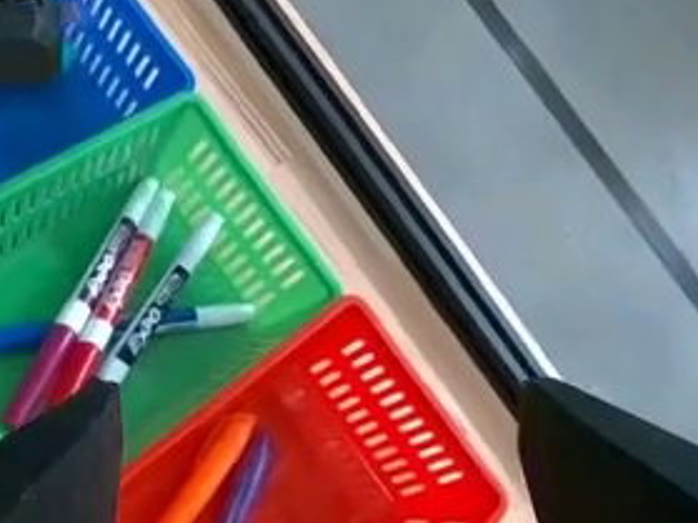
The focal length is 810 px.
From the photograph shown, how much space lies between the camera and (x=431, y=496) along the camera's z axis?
368mm

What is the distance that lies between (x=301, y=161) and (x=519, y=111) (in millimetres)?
1474

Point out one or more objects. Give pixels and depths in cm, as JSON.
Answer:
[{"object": "red basket", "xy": [291, 476], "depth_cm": 36.3}, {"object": "green basket", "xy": [106, 274], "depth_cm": 33.7}]

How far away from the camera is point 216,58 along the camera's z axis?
17.04 inches

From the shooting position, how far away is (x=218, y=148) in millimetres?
350

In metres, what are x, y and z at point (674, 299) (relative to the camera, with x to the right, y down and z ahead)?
(0.690, 0.082, 1.836)

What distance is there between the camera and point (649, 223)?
188.9 cm

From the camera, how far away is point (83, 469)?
8.4 cm

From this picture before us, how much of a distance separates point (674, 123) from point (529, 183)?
0.539 m

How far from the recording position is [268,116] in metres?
0.436

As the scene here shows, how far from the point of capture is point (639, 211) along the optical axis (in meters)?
1.890

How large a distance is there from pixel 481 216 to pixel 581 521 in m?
1.589

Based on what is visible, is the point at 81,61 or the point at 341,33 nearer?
the point at 81,61

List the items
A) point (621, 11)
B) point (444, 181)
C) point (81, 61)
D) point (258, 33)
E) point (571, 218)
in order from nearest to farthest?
point (81, 61) → point (258, 33) → point (444, 181) → point (571, 218) → point (621, 11)

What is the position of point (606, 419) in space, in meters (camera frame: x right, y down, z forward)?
(0.028, 0.017, 0.094)

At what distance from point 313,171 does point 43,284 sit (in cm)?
15.9

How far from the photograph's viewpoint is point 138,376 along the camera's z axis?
34.6 centimetres

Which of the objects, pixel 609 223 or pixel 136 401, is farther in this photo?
pixel 609 223
